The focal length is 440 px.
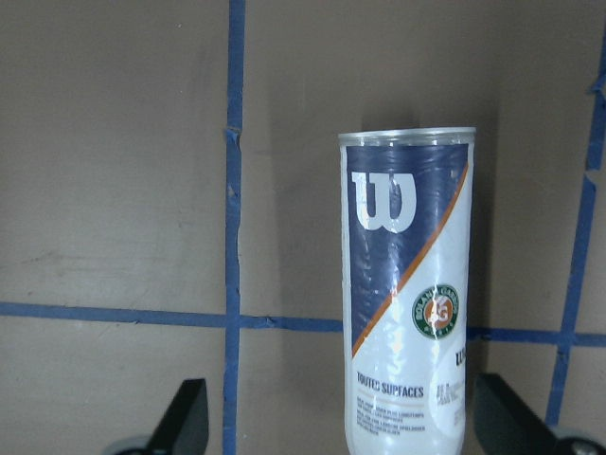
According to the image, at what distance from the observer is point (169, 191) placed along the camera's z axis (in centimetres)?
29.7

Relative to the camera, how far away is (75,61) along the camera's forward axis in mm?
283

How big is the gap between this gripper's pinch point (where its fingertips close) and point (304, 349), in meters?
0.160

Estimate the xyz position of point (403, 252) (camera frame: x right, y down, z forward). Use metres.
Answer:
(0.050, 0.015, 0.228)

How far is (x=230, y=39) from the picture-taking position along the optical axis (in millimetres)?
279

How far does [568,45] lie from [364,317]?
21.4 centimetres

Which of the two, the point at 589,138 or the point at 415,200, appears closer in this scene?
the point at 415,200

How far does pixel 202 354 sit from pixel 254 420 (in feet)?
0.210

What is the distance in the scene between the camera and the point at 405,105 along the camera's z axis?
28.4 centimetres

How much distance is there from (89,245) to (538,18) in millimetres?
331

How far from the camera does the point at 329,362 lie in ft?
1.042

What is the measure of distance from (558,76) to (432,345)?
190mm

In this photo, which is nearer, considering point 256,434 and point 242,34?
point 242,34

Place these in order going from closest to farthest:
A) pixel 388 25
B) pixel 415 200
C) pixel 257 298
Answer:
pixel 415 200 < pixel 388 25 < pixel 257 298

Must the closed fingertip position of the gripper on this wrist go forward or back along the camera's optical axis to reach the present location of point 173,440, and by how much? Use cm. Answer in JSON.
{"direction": "back", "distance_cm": 4.9}

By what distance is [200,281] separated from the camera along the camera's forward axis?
30.8 centimetres

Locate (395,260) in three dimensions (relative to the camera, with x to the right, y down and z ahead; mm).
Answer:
(45, 19, 230)

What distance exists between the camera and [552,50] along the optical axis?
0.276 metres

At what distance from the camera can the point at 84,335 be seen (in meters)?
0.318

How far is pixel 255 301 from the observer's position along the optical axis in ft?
1.018

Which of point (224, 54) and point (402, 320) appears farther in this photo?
point (224, 54)

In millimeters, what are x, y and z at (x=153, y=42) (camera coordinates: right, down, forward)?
(-99, -117, 280)

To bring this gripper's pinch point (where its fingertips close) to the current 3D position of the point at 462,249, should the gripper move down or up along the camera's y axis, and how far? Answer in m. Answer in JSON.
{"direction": "up", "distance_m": 0.046}

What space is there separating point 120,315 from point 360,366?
6.94 inches

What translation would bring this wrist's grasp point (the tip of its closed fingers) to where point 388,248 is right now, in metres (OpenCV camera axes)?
(0.031, -0.047, 0.071)

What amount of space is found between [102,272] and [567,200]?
0.323 m

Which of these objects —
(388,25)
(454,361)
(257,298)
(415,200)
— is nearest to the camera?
(415,200)
